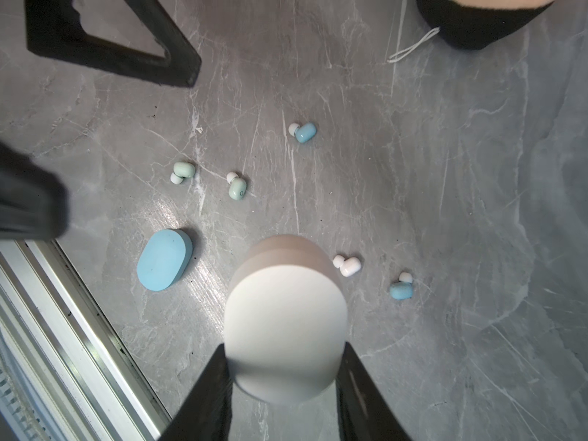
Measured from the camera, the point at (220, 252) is 26.3 centimetres away.
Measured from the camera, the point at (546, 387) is 26.2 centimetres away.
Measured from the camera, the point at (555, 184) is 26.0 centimetres away.
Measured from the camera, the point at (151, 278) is 23.8 centimetres away.
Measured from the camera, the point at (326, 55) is 25.9 centimetres away.
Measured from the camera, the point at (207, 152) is 26.1 centimetres away.
